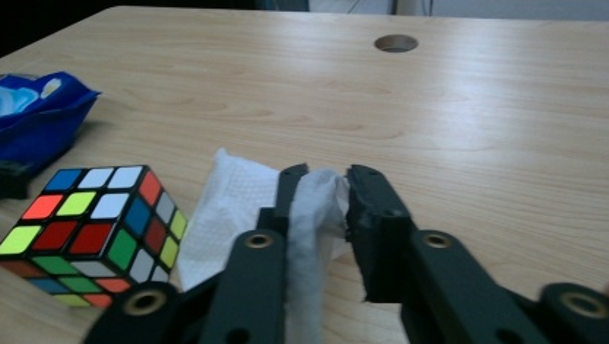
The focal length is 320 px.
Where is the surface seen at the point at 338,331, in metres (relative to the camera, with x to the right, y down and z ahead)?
(0.017, 0.079, 0.157)

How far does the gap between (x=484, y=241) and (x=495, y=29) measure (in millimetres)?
299

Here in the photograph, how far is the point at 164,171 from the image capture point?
253 mm

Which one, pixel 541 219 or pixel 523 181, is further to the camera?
pixel 523 181

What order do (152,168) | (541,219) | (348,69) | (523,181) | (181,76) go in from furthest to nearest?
(181,76) > (348,69) > (152,168) > (523,181) > (541,219)

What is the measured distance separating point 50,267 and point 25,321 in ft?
0.216

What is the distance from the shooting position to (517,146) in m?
0.232

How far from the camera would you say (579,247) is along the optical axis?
17.4 centimetres

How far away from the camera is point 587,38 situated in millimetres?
328

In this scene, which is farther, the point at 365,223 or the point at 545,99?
the point at 545,99

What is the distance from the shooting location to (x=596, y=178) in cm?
20.5

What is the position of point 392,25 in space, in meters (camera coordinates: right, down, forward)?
(0.111, -0.187, 0.402)

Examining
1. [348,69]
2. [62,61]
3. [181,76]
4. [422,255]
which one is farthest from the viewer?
[62,61]

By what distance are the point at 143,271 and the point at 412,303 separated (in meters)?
0.142

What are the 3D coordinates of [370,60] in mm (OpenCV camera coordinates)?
(71, -122, 345)

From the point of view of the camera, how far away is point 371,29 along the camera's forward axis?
39.9 centimetres

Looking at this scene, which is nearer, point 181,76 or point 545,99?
point 545,99

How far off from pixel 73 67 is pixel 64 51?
0.075m

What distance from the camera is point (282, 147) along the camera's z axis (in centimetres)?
25.8

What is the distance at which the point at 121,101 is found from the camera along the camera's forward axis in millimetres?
338

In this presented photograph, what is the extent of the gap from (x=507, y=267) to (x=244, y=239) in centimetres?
16.3

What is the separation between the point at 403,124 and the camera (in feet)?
0.863

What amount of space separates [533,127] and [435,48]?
14.8cm
